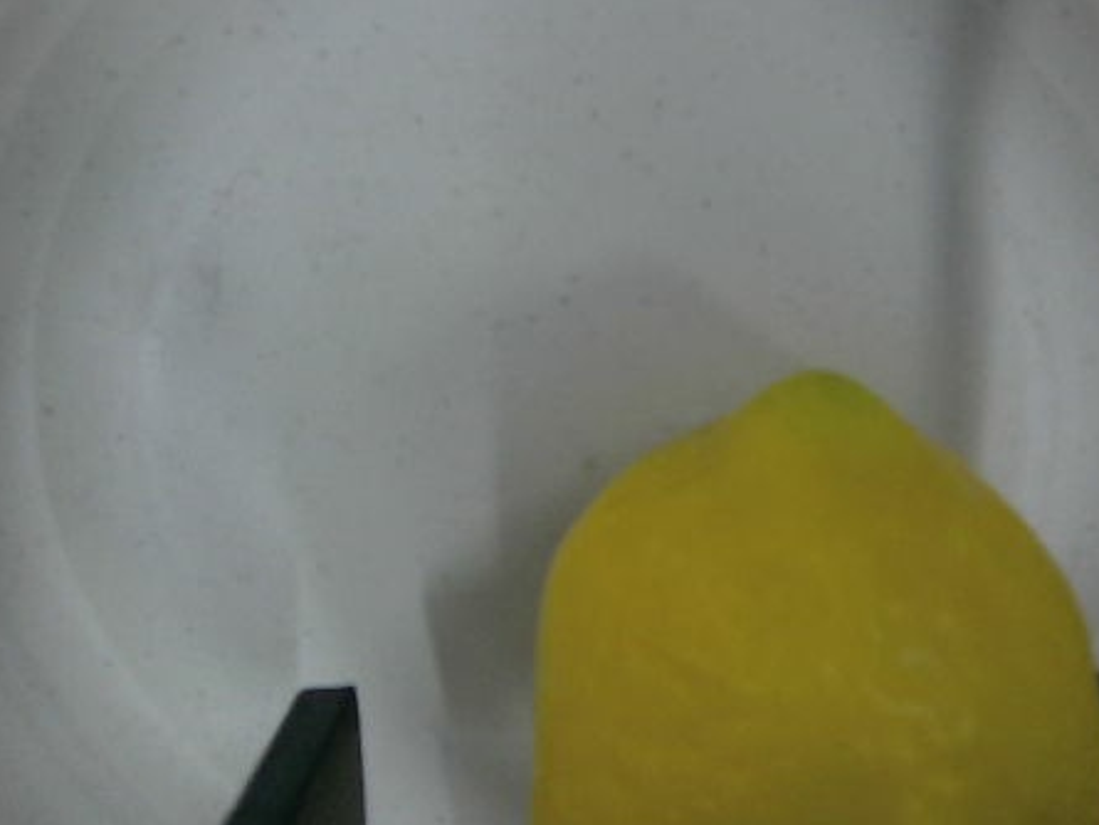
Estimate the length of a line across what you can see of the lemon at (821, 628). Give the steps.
Physical size ≈ 5.2 cm
Edges: (542, 628), (1085, 628)
Size in pixels = 1085 − 542 = 543 px
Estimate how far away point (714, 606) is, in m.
0.101
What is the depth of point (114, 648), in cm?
15.6
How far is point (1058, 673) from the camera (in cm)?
10.0
